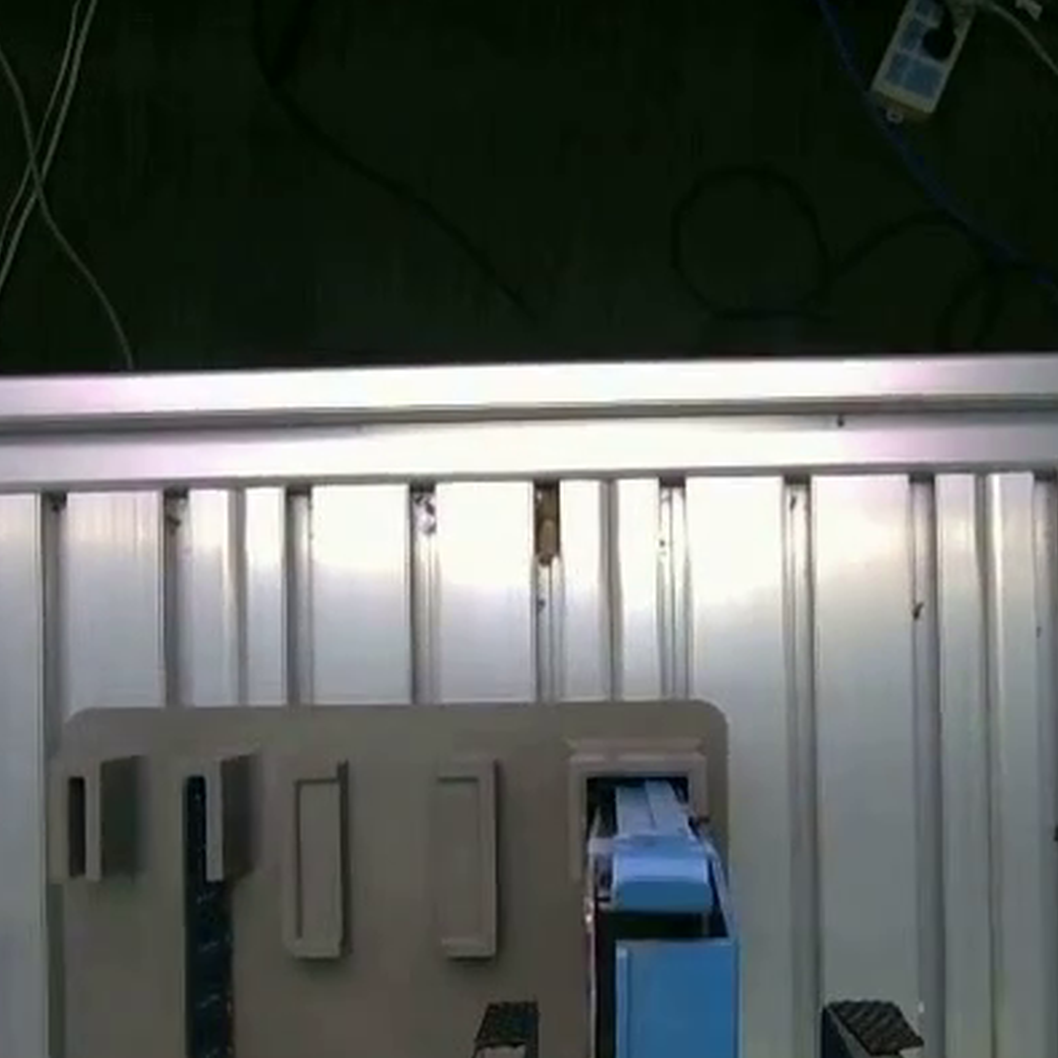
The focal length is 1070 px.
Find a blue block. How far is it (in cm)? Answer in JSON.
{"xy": [673, 1000], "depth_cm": 17.8}
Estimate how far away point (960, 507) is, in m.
0.338
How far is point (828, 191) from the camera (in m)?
1.172
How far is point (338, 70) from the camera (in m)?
1.184
